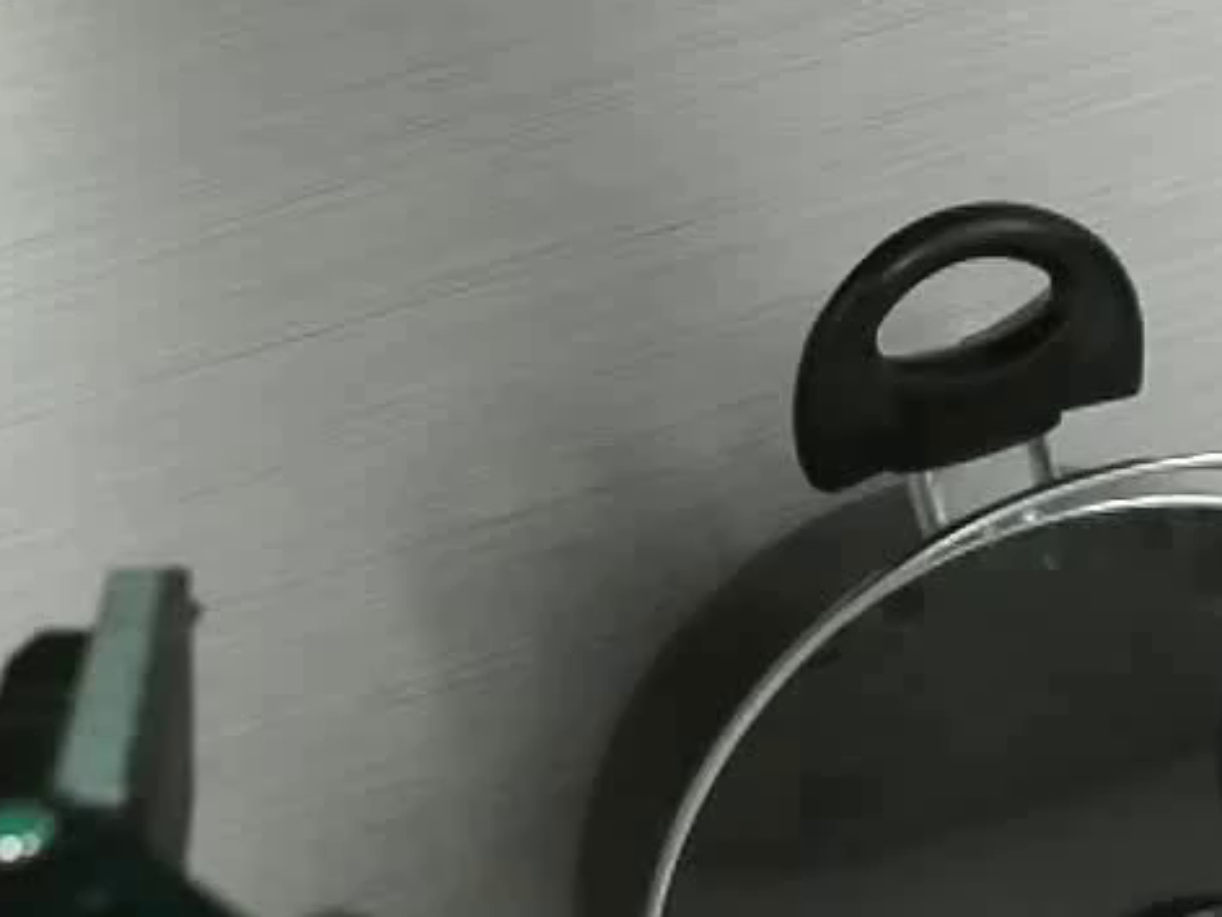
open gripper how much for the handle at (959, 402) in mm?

75 mm

